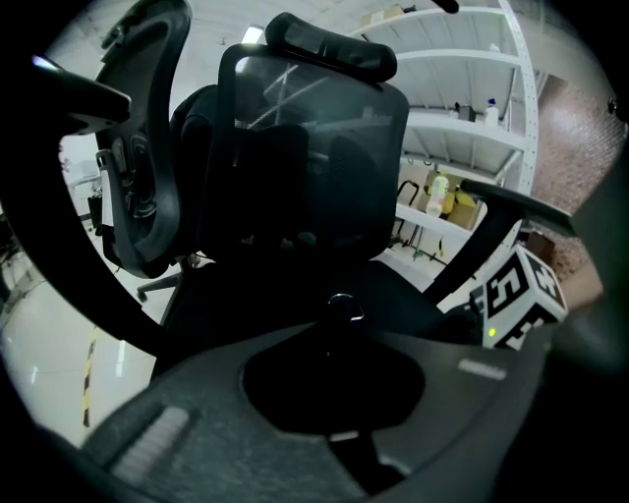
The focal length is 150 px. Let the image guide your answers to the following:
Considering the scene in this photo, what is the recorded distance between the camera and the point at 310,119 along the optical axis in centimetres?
24.7

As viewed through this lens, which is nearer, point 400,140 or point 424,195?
point 400,140

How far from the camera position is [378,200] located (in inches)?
13.46

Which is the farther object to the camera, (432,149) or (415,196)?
(415,196)

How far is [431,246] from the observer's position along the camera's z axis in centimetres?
184.0

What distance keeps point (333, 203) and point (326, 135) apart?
15.0 cm

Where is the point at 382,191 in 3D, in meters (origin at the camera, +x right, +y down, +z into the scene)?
(0.153, -0.144, 0.336)

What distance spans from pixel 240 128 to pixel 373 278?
16.51 inches

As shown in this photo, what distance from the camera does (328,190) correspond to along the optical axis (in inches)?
11.99

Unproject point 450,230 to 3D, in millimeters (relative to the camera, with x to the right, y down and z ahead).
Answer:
(482, -70, 445)

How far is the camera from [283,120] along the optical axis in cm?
23.2

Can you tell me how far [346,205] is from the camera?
32.6 cm

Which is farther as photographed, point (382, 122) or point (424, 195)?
point (424, 195)

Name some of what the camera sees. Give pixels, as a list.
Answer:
- mesh backrest (314, 146)

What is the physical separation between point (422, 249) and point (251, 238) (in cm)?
230.3

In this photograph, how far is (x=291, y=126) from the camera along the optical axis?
240mm

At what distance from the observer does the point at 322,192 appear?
303mm

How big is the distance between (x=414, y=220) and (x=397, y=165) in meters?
0.312
